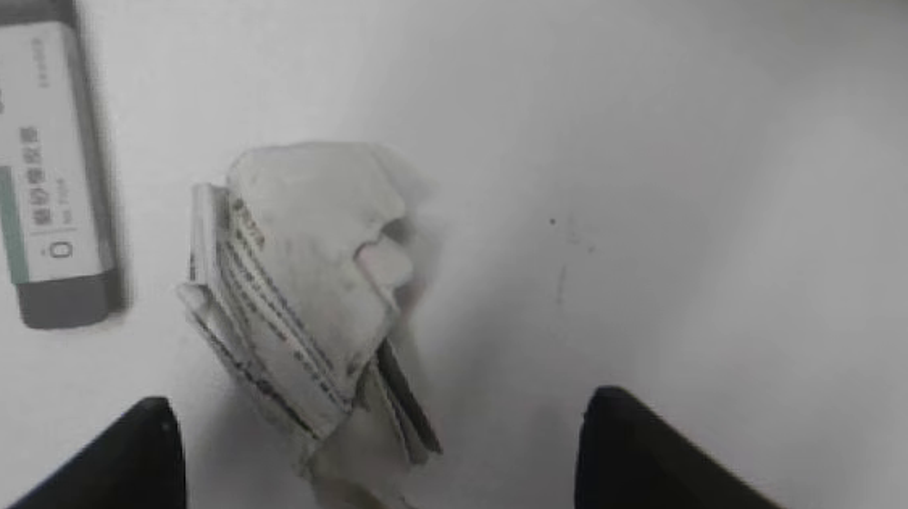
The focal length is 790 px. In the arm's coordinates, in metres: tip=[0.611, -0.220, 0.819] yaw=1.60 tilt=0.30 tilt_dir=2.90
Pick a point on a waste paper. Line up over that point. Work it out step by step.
Waste paper: at (320, 339)
Where the gripper would land: (371, 405)
Error right in the picture ≈ -0.010 m
Error up in the picture ≈ 0.014 m
Picture right, in the arm's axes = (cos(yaw), sin(yaw)) = (cos(1.60), sin(1.60)) = (-0.029, 1.000)
Picture up, in the arm's axes = (-sin(yaw), cos(yaw)) = (-1.000, -0.029)
Move = error right × picture right + error up × picture up = -0.010 × (-0.029, 1.000) + 0.014 × (-1.000, -0.029) = (-0.014, -0.010) m
New position = tip + move = (0.611, -0.220) + (-0.014, -0.010) = (0.597, -0.230) m
Length of the move = √((-0.014)² + (-0.010)²) = 0.017 m
Already lined up (within 0.02 m)? 0.017 < 0.02, so yes
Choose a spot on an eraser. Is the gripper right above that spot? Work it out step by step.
Eraser: at (37, 234)
Where the gripper would land: (371, 405)
Error right in the picture ≈ -0.057 m
Error up in the picture ≈ 0.034 m
Picture right, in the arm's axes = (cos(yaw), sin(yaw)) = (cos(1.60), sin(1.60)) = (-0.029, 1.000)
Picture up, in the arm's axes = (-sin(yaw), cos(yaw)) = (-1.000, -0.029)
Move = error right × picture right + error up × picture up = -0.057 × (-0.029, 1.000) + 0.034 × (-1.000, -0.029) = (-0.032, -0.058) m
New position = tip + move = (0.611, -0.220) + (-0.032, -0.058) = (0.579, -0.278) m
Length of the move = √((-0.032)² + (-0.058)²) = 0.066 m
Lined up (within 0.02 m)? 0.066 ≥ 0.02, so no
